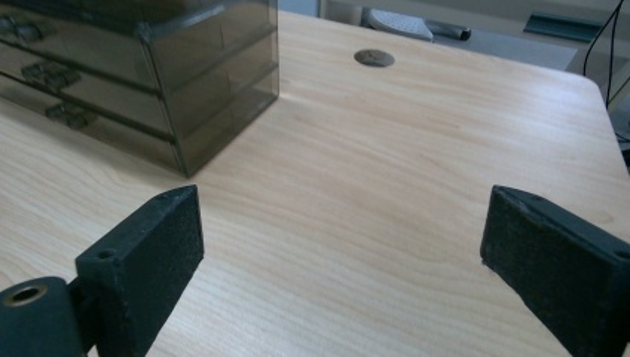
Checking: how far is the spot at pixel (294, 232) from my camera right now? Answer in centimeters. Return JSON.
Answer:
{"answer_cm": 21.1}
Which is at less depth: the box at (150, 67) or the disc at (375, 57)? Return JSON.
Answer:
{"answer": "box"}
Find the distance between the box at (150, 67) and the disc at (375, 57). Answer in centimeters. Return JSON.
Answer:
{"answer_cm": 28.9}
Report the depth value at the spot at pixel (397, 265). Answer in centimeters. Return JSON.
Answer:
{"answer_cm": 19.7}
What's the distance from my viewpoint to the spot at pixel (421, 128)? Answer in centimeters. Return JSON.
Answer:
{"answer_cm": 29.6}
Judge whether the spot at pixel (407, 134) lies more than 20 centimetres away from the camera. Return JSON.
Answer:
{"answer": true}
Quick one: the spot at pixel (302, 311) or the spot at pixel (75, 70), which is farther out from the camera? Return JSON.
Answer:
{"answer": "spot at pixel (75, 70)"}
